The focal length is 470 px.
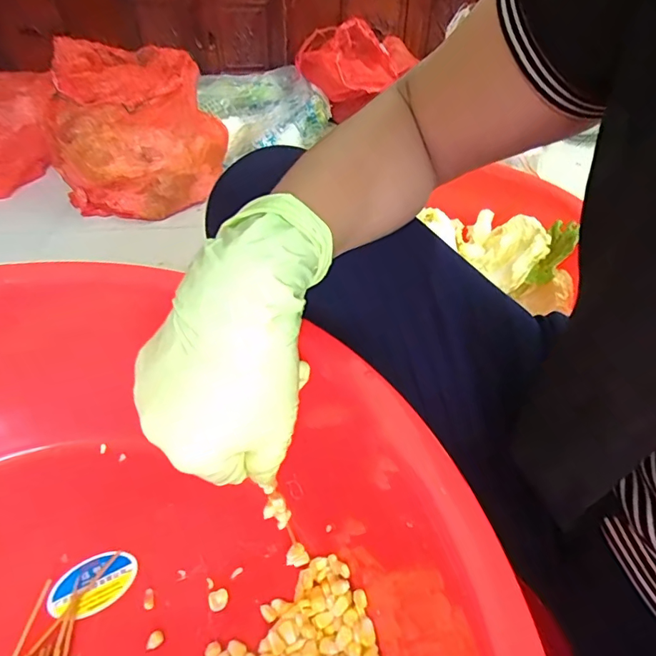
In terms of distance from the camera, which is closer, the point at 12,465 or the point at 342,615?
the point at 342,615

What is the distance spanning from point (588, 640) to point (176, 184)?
111.8 cm

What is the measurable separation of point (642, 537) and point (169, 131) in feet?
3.806

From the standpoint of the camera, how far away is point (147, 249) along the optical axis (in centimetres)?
105.1

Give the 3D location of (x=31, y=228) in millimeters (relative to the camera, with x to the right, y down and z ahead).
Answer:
(-733, -246, 1164)

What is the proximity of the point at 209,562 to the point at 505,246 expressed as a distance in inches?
28.27

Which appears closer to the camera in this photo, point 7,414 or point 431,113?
point 431,113

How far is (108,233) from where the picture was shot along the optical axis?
109.8 cm

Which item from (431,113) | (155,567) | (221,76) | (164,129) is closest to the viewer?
(431,113)

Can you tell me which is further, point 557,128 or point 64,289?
point 64,289

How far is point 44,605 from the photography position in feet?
1.055

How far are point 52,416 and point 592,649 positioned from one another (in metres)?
0.438

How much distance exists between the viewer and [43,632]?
1.014 feet

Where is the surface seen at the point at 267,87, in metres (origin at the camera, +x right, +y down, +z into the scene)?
(-0.182, -0.725, 1.423)

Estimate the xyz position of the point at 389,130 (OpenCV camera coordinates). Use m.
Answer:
(0.039, -0.127, 0.303)

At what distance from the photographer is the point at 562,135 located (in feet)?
0.985

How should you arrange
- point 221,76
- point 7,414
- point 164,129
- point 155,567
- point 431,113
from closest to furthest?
point 431,113 < point 155,567 < point 7,414 < point 164,129 < point 221,76

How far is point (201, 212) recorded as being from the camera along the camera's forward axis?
1.185 m

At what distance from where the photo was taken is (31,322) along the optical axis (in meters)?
0.356

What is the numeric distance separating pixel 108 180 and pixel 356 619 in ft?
3.561

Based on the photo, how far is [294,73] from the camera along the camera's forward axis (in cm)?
148.8

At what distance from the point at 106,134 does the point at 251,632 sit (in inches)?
41.69

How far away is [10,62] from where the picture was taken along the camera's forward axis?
5.151ft
